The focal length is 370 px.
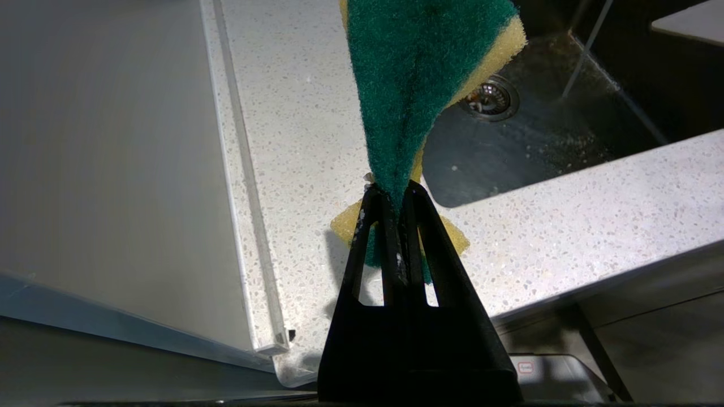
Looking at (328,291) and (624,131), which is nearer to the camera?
(328,291)

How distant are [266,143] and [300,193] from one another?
0.230 feet

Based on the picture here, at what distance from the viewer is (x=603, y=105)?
0.622 meters

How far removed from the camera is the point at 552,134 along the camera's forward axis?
58.8 cm

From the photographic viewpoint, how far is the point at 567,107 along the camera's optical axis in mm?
616

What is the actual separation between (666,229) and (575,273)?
0.093 m

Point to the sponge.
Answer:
(419, 73)

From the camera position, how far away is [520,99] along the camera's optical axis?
62.0 cm

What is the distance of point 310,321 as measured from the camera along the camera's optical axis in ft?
0.947

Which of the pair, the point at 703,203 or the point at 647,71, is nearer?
the point at 703,203

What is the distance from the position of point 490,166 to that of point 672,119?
1.002 feet

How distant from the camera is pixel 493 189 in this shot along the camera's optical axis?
0.537 metres

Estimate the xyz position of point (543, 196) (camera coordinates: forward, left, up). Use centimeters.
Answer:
(31.4, -15.4, 1.2)

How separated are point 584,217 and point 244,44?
40.7cm

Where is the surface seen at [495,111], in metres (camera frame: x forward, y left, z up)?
(0.606, -0.219, 0.164)

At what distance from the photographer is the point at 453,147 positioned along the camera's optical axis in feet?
1.860

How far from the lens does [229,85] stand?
36.8 cm

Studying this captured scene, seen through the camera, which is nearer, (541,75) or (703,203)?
(703,203)
